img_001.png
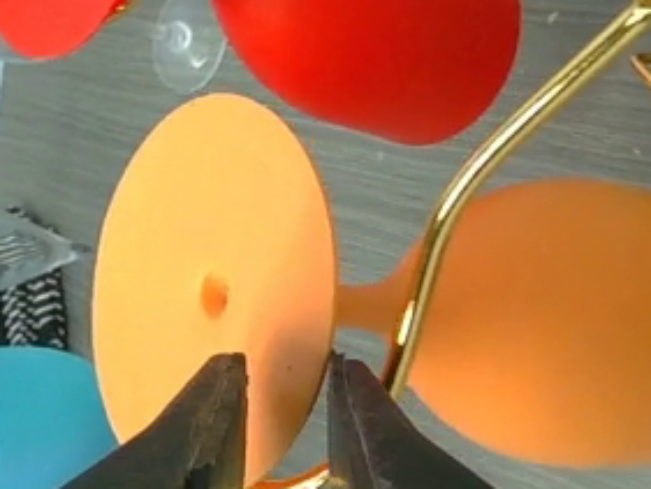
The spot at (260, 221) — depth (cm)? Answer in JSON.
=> {"result_cm": 16.4}
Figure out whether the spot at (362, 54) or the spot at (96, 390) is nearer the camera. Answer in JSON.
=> {"result": "spot at (362, 54)"}
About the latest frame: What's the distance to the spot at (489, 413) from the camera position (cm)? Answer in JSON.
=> {"result_cm": 23.1}
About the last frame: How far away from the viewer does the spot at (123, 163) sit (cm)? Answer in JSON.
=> {"result_cm": 62.3}
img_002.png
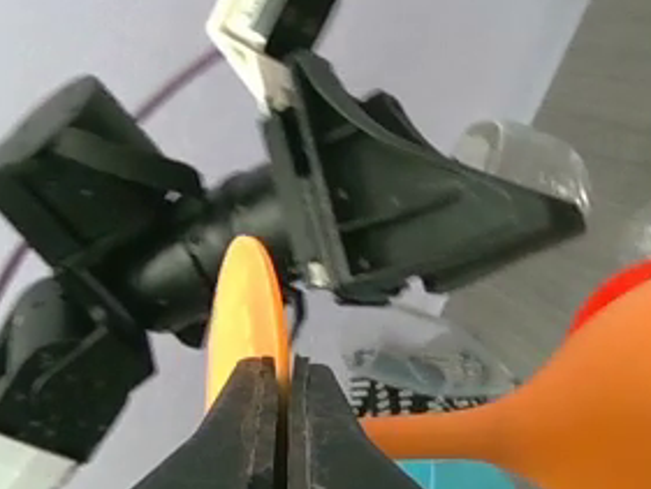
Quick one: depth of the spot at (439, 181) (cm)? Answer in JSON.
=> {"result_cm": 35.4}
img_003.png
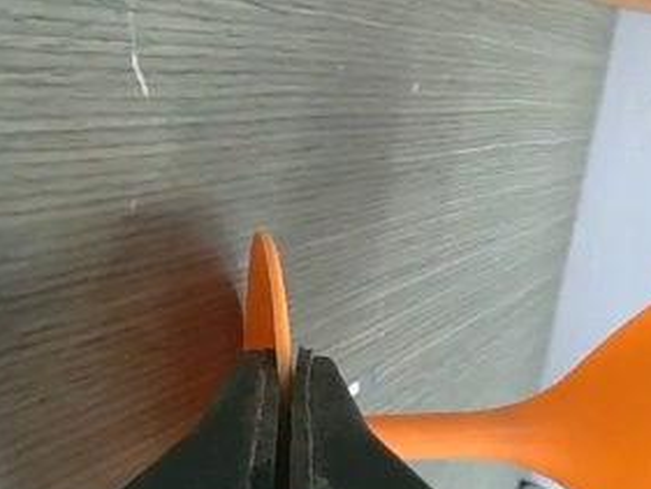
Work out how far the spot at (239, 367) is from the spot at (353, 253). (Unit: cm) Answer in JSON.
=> {"result_cm": 11.2}
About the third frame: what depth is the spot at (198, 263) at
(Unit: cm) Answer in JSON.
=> {"result_cm": 17.8}
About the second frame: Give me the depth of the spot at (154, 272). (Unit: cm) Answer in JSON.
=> {"result_cm": 41.6}
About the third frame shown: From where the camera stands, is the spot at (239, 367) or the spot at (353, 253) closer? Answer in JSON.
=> {"result": "spot at (239, 367)"}
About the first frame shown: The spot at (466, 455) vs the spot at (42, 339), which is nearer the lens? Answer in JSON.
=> {"result": "spot at (466, 455)"}
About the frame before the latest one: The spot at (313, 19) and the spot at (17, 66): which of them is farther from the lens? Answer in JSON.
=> {"result": "spot at (17, 66)"}
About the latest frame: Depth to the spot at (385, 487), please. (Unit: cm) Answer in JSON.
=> {"result_cm": 8.9}
